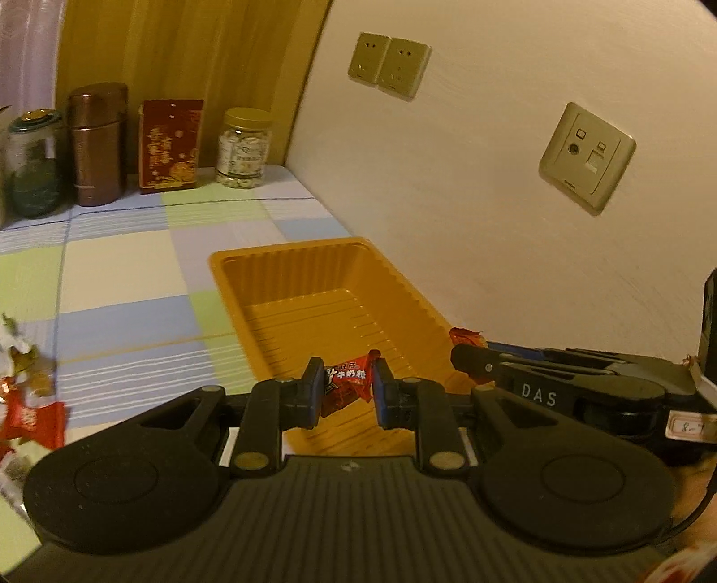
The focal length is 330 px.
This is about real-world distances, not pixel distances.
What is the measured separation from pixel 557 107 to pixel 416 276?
0.297 meters

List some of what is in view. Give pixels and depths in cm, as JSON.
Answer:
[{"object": "orange tray", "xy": [287, 287], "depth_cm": 39.9}, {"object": "red box", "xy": [169, 146], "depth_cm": 46.4}, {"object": "brown canister", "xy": [97, 144], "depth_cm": 37.7}, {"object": "small red candy packet", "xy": [347, 387], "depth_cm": 14.5}]

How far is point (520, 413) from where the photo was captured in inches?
3.11

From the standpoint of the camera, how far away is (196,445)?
6.5cm

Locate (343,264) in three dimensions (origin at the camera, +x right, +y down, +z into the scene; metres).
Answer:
(-0.007, -0.025, 0.434)

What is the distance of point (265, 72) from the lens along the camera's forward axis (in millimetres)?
552

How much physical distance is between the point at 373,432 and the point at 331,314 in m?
0.159

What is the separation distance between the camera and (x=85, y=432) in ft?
0.665

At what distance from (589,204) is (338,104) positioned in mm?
459

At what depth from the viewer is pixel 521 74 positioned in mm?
286

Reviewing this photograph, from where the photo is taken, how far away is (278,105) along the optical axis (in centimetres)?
62.0

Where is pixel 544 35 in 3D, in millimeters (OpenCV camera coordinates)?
(217, -275, 246)

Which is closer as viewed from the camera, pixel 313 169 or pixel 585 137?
pixel 585 137

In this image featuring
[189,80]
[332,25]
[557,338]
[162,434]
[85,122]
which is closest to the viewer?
[162,434]

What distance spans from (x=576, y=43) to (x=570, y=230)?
209 mm

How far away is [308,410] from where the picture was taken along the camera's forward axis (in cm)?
9.7

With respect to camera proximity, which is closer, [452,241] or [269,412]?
[269,412]

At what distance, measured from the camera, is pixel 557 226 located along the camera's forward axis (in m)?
0.299
